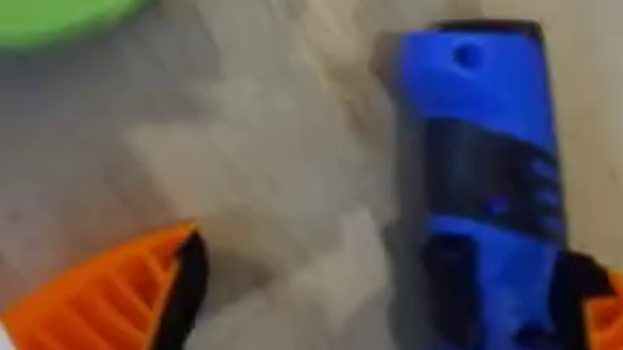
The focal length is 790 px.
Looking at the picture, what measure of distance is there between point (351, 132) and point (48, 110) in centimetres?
8.0

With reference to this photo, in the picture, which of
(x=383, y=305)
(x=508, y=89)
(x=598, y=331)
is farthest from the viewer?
(x=383, y=305)

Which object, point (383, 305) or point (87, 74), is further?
point (383, 305)

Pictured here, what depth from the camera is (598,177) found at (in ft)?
0.907

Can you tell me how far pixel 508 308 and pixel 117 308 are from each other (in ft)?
0.331

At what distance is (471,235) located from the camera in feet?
0.669

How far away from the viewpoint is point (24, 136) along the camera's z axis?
0.179m

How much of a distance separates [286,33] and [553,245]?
0.090m

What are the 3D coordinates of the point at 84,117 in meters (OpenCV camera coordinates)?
(-0.051, -0.013, 0.184)

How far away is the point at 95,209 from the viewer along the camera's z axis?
19.0cm

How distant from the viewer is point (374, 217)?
0.756ft

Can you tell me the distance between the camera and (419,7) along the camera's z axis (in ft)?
0.735

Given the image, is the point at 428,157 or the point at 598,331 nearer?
the point at 598,331

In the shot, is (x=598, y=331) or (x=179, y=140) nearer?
(x=598, y=331)

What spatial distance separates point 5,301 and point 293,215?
75mm

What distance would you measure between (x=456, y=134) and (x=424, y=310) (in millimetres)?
71

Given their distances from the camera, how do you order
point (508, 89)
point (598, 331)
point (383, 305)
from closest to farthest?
point (598, 331), point (508, 89), point (383, 305)

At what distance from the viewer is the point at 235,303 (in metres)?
0.213

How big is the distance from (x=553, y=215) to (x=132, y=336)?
0.112 meters

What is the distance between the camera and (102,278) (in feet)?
0.602

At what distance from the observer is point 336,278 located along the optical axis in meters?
0.228

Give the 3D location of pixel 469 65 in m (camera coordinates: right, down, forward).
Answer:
(0.039, -0.027, 0.196)

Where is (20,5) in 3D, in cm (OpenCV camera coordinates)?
(-5.5, -3.2, 15.5)
